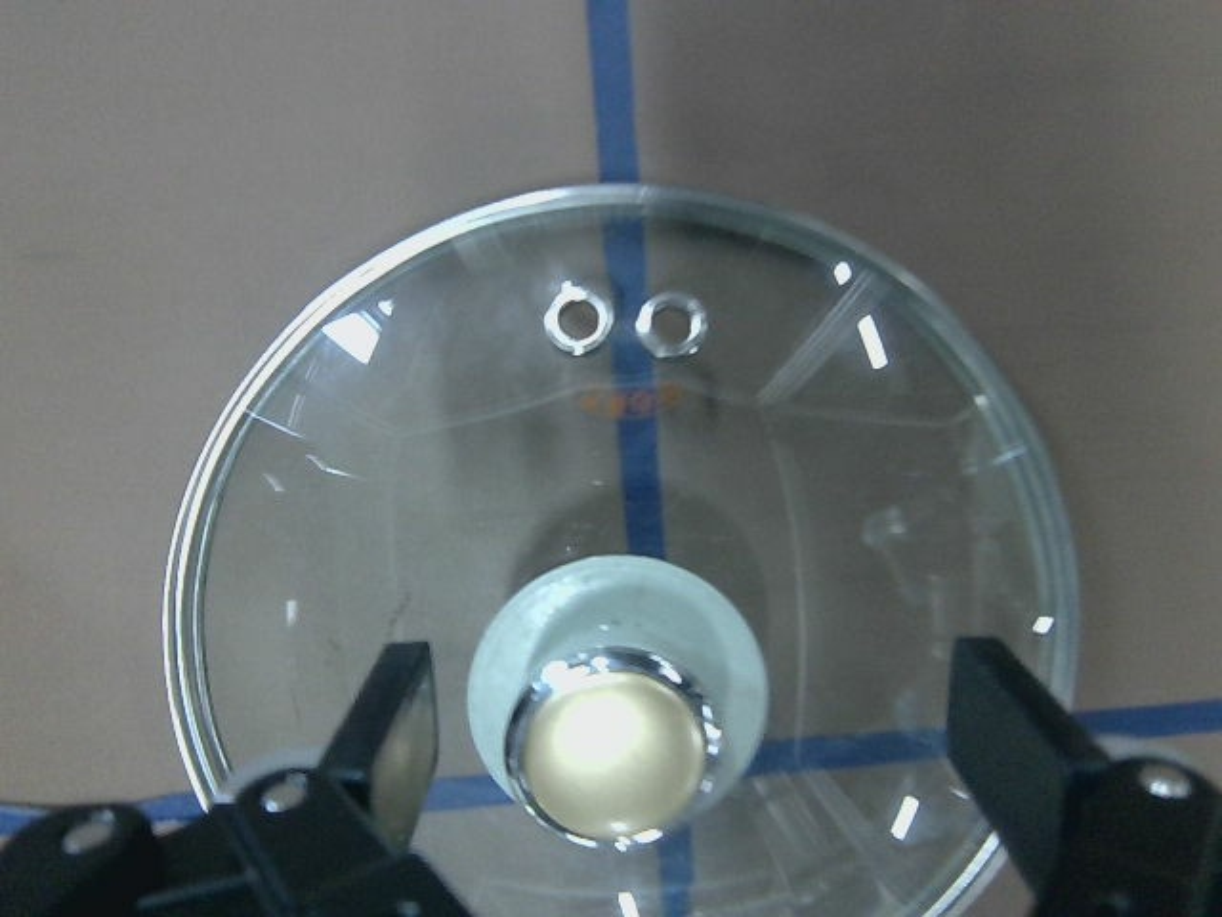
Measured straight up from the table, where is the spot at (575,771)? 7.6 centimetres
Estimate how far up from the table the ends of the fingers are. 7.3 centimetres
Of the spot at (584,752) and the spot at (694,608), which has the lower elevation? The spot at (694,608)
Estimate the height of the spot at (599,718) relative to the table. 7.5 centimetres
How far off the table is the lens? 22.3 centimetres
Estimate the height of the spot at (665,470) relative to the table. 0.0 centimetres
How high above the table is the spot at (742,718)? 4.9 centimetres
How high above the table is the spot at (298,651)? 0.0 centimetres
